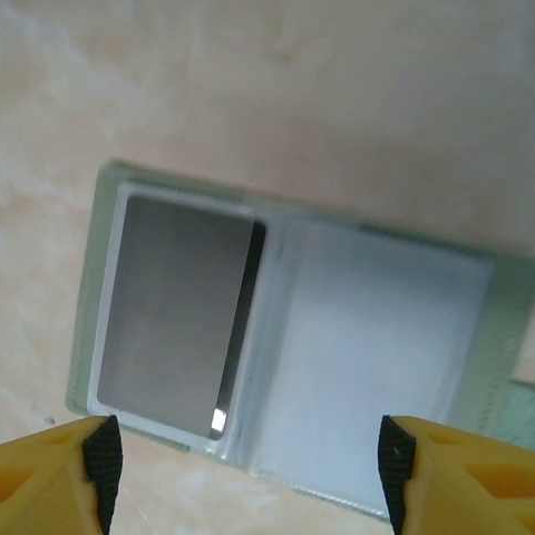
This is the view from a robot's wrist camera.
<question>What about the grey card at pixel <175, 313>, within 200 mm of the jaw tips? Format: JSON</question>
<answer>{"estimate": true}</answer>
